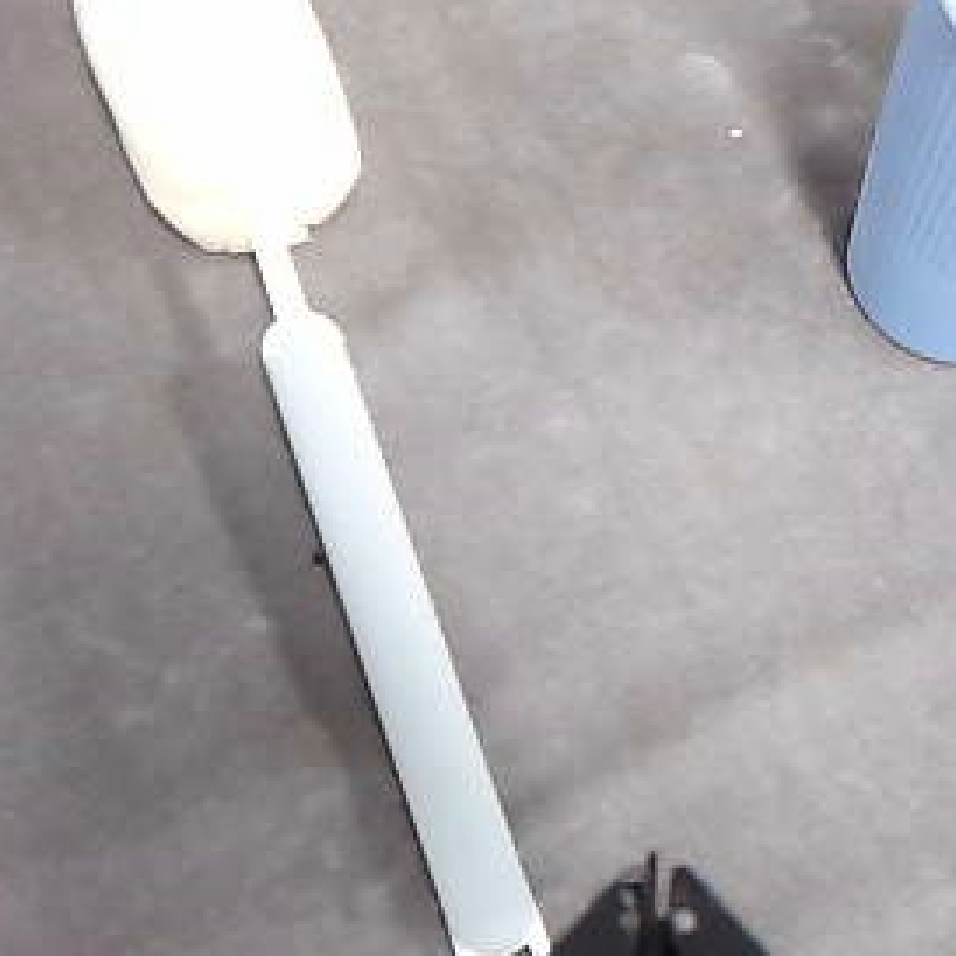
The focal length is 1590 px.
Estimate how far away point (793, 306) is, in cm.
42.7
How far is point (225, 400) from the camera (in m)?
0.385
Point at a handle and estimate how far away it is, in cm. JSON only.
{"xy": [463, 828], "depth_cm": 33.6}
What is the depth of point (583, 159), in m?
0.436
